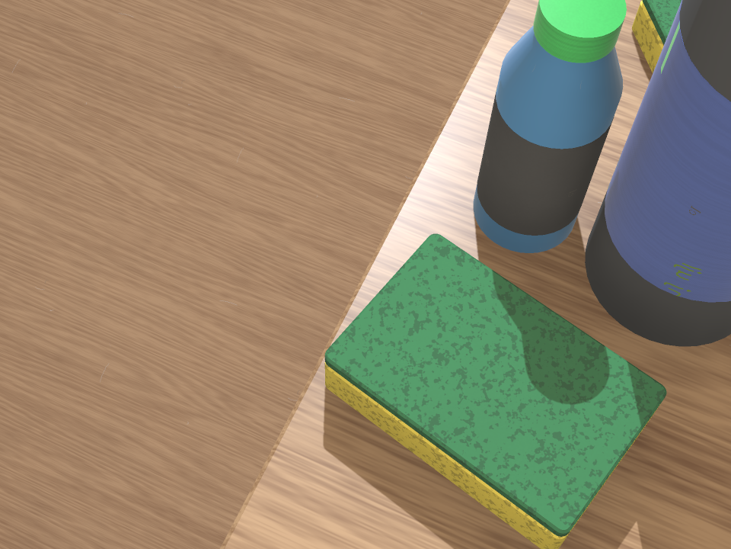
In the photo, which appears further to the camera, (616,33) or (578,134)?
(578,134)

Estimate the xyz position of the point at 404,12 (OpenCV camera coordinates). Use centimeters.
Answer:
(6.2, -41.1, 176.2)

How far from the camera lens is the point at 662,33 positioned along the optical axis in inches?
20.32

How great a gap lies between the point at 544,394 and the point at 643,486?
57mm

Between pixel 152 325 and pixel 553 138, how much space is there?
3.715 ft

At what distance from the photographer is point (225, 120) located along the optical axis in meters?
1.650

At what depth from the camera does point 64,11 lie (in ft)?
5.719

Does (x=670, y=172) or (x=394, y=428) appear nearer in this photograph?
(x=670, y=172)

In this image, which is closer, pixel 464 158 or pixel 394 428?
pixel 394 428

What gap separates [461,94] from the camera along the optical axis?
52.8cm

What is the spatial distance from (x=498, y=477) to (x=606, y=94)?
0.473 feet

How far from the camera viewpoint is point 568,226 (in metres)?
0.480

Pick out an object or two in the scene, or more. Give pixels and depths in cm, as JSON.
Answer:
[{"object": "sponge", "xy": [492, 390], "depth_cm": 42.3}]

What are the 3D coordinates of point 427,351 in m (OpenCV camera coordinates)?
(0.024, 0.030, 0.430)

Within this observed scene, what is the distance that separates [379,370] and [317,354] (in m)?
1.050

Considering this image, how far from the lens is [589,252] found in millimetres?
477

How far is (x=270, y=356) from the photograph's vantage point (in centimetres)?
146.7

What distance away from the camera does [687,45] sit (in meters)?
0.349
